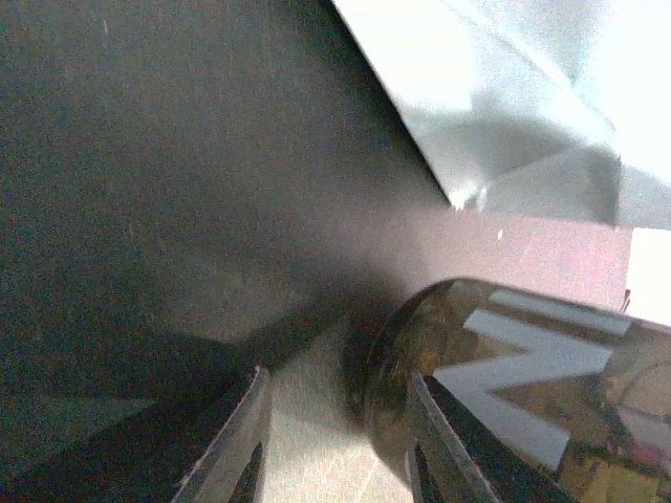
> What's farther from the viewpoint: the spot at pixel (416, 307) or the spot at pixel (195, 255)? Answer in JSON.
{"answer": "spot at pixel (416, 307)"}
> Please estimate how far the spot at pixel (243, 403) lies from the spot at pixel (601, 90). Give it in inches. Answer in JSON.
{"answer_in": 3.7}
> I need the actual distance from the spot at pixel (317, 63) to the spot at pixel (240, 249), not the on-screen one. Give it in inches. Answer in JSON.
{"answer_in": 1.9}
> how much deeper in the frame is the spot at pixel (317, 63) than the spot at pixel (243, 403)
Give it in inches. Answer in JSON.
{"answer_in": 0.9}
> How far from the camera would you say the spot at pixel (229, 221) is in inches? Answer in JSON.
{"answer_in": 3.4}
